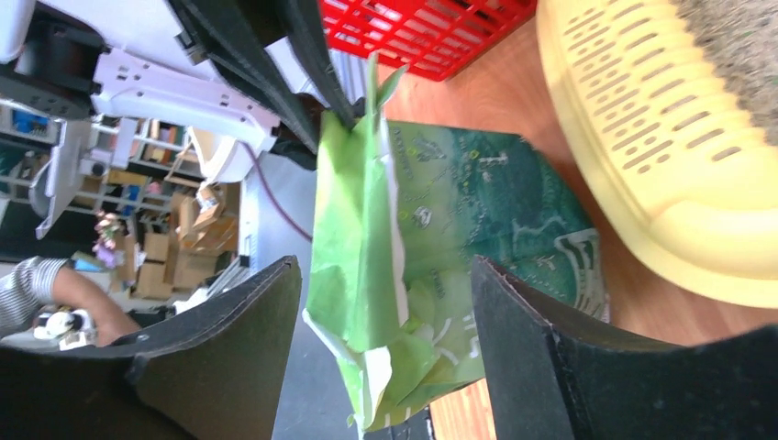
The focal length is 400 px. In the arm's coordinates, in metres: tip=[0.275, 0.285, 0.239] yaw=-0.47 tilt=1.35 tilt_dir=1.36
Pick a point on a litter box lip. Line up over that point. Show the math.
Litter box lip: pixel (736, 289)
Spot straight below the gripper: (610, 310)
Gap right in the picture ≈ 0.085 m
Gap up in the picture ≈ -0.005 m (as if seen from straight overhead; perspective puts the point's pixel above the landing spot)
Picture right, in the arm's axes = (cos(yaw), sin(yaw)) = (cos(-0.47), sin(-0.47)) = (0.892, -0.453)
Picture up, in the arm's axes = (-sin(yaw), cos(yaw)) = (0.453, 0.892)
Move = gap right × picture right + gap up × picture up = 0.085 × (0.892, -0.453) + (-0.005) × (0.453, 0.892) = (0.074, -0.043) m
Goal = tip + move = (0.275, 0.285) + (0.074, -0.043) = (0.349, 0.242) m
Length of the move = √(0.074² + (-0.043)²) = 0.086 m
Lined up before the move (within 0.02 m)? 0.086 ≥ 0.02, so no
